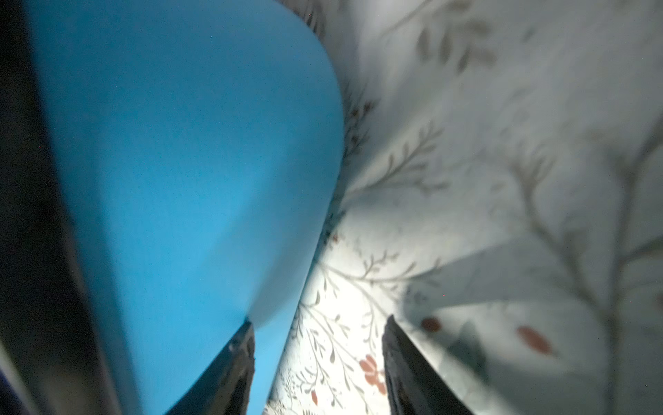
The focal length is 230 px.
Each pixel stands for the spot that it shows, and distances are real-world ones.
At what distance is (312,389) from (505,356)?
14.4 centimetres

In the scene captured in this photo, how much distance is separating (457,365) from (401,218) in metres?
0.053

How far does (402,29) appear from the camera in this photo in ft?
0.258

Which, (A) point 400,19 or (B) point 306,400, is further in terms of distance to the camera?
(B) point 306,400

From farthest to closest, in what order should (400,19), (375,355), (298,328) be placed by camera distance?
1. (298,328)
2. (375,355)
3. (400,19)

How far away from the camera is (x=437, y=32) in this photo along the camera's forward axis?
7.1 cm

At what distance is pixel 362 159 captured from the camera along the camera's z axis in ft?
0.332

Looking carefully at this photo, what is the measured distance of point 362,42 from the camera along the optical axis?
0.091m

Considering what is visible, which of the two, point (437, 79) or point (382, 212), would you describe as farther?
point (382, 212)

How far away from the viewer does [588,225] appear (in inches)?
2.16

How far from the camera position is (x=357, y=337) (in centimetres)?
12.4

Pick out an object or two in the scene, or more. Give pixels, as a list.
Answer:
- luggage (179, 162)

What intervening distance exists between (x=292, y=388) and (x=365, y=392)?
9.8 cm

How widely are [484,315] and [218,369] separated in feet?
0.276

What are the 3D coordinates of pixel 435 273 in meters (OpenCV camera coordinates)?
(0.042, 0.024, 0.085)

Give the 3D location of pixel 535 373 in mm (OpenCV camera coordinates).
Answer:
(63, 47, 68)

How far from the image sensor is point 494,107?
0.210 feet

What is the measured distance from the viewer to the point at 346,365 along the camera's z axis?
0.444 feet
